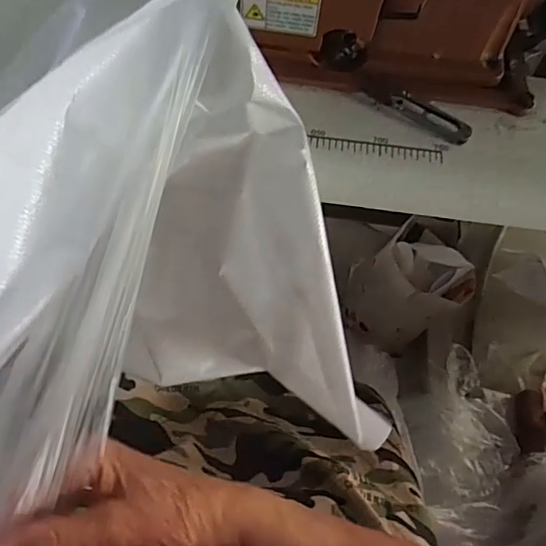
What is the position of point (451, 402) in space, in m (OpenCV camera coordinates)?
(0.330, 0.239, 0.949)

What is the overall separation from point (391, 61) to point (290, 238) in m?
0.19

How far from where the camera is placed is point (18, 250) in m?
0.30

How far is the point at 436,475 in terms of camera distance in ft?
2.97

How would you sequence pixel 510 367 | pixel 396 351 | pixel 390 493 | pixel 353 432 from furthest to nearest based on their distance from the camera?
1. pixel 510 367
2. pixel 396 351
3. pixel 390 493
4. pixel 353 432

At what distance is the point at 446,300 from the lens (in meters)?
0.92

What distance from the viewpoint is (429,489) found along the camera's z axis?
89.5 cm

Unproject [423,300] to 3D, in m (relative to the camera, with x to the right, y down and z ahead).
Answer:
(0.265, 0.049, 0.910)

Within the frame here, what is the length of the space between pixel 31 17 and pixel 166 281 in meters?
0.23

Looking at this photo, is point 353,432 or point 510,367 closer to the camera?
point 353,432

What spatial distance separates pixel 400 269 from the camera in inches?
34.96

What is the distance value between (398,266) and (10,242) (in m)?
0.70

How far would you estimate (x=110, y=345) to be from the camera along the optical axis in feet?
0.95

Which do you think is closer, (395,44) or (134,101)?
(134,101)

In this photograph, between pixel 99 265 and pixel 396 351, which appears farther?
pixel 396 351

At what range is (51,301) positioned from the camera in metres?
0.31

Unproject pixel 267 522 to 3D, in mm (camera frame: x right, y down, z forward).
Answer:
(-4, 147, 304)

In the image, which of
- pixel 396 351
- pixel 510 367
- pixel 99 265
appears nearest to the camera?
pixel 99 265

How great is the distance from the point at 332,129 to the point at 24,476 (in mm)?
328

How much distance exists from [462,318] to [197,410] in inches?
27.09

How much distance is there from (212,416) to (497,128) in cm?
41.1

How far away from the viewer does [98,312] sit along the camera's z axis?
0.30m

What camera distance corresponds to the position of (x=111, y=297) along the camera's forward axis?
300 mm
